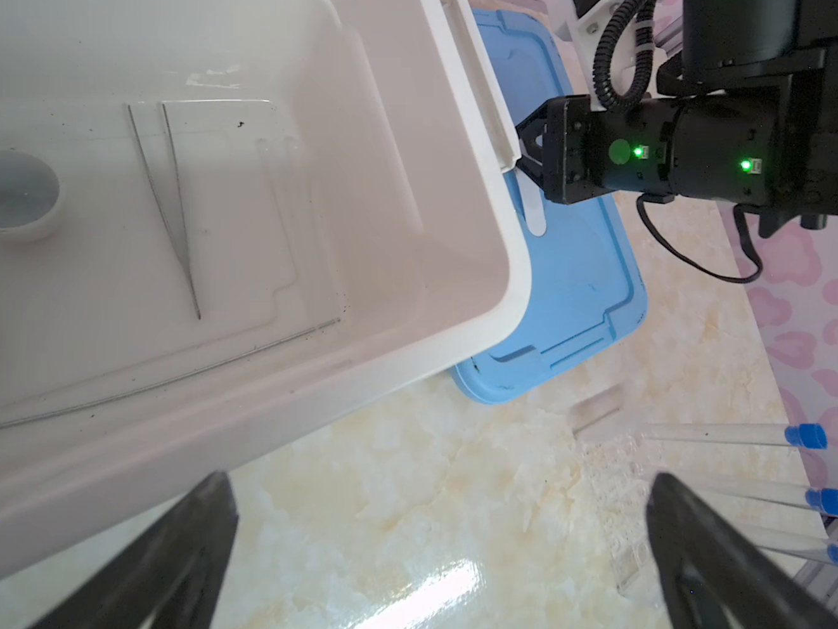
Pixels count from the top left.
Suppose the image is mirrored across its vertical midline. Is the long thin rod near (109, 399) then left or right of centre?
right
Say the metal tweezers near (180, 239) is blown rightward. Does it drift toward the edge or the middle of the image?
the middle
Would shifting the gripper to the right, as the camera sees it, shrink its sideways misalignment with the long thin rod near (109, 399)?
no
